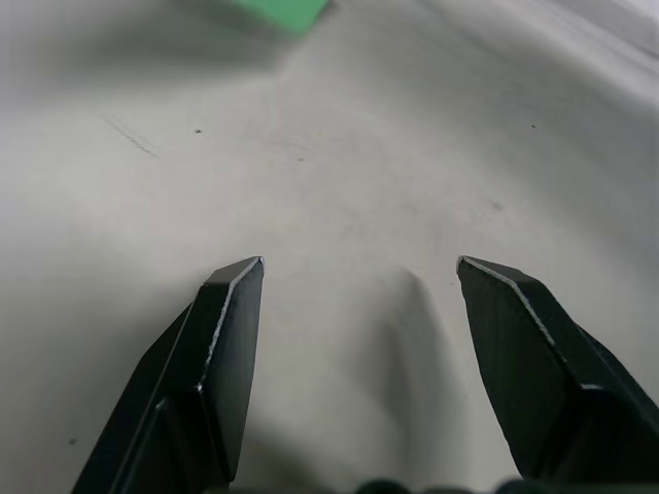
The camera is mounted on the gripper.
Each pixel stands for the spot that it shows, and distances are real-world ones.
Operator: From the point at 319,89, how far is the point at 430,359?
Robot: 106mm.
Operator: The point at 340,365 closer than 70mm to the lens? (yes/no)
Robot: No.
Operator: Tell me how far into the scene the point at 307,77 sits, measured from the camera.
Robot: 155mm.
Operator: Range to the point at 346,256?
Robot: 117mm.
Operator: how far away is the point at 307,77 from the point at 340,365
Robot: 110mm.
Operator: How far is the point at 253,323 from where the picture was taken?
Robot: 89mm.
Operator: Tell me the distance from the viewpoint to the point at 430,359.
Robot: 104mm.
